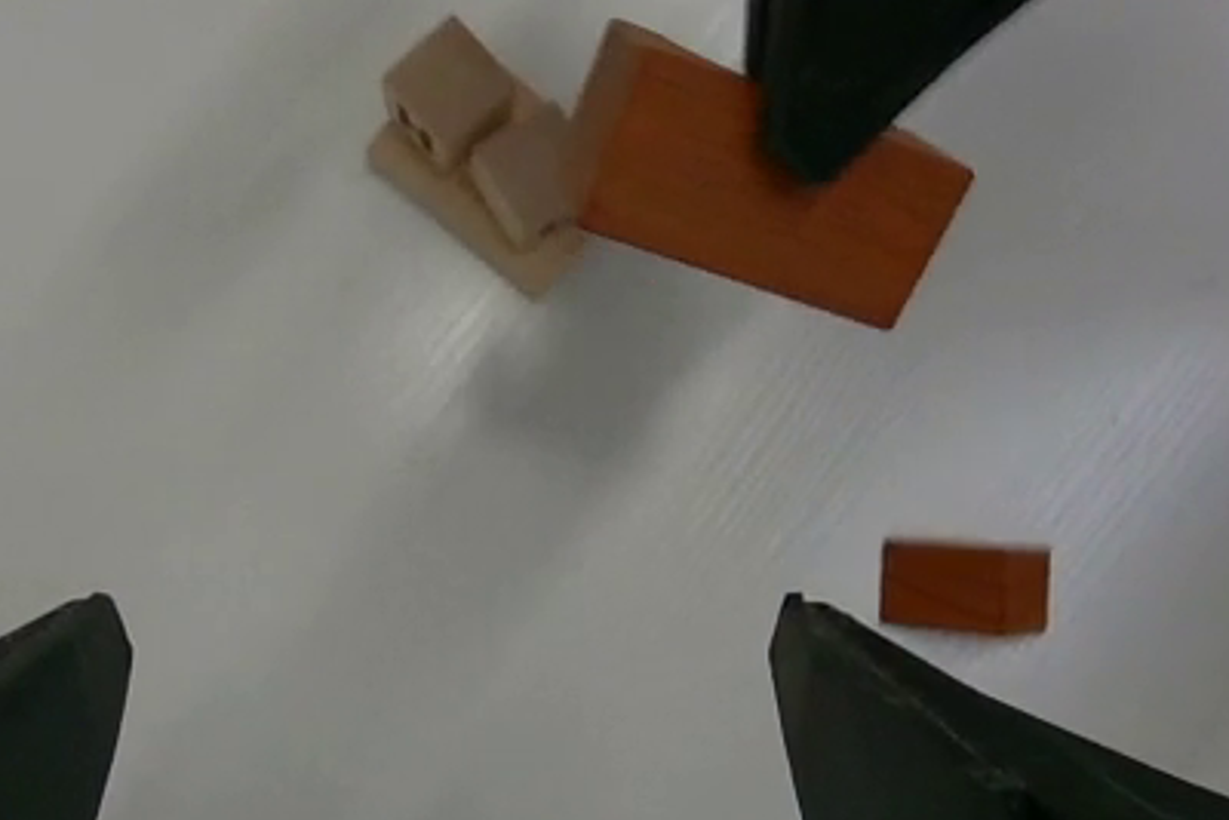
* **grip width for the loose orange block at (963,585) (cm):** 3.0
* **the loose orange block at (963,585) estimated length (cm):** 5.6
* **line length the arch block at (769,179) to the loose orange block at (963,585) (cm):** 23.8
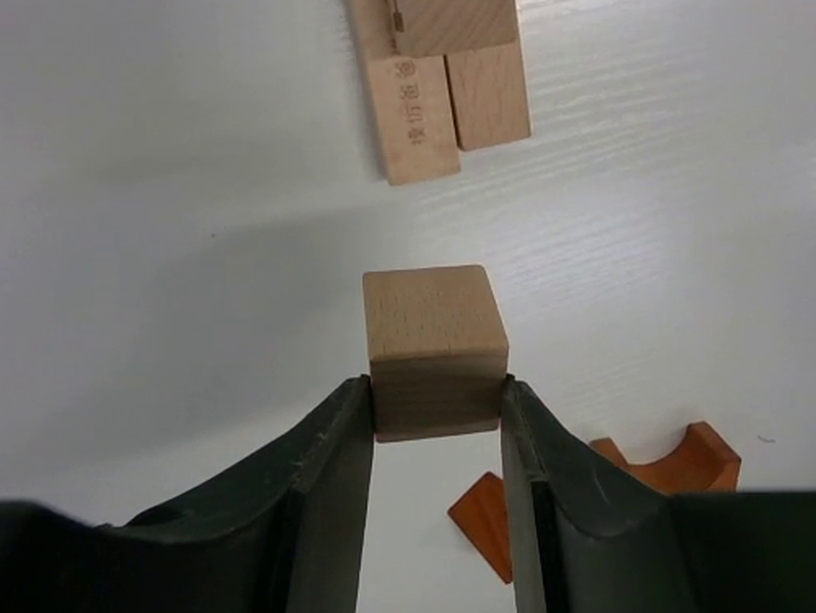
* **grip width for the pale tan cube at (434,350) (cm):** 2.9
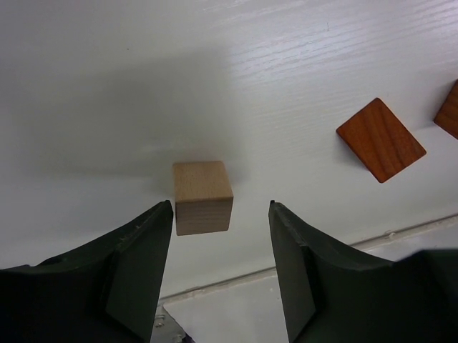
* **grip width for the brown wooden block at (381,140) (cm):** 4.1
